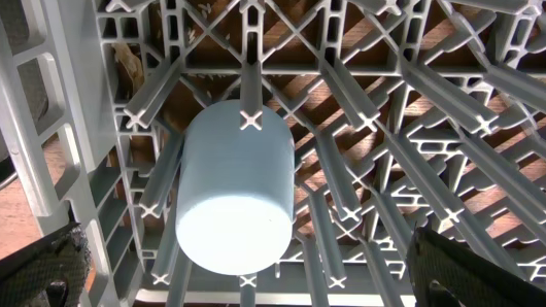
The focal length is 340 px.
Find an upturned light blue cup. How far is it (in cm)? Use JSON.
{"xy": [234, 183], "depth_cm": 16.0}
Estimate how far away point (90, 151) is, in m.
0.20
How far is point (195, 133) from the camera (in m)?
0.20
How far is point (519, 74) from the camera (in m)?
0.19
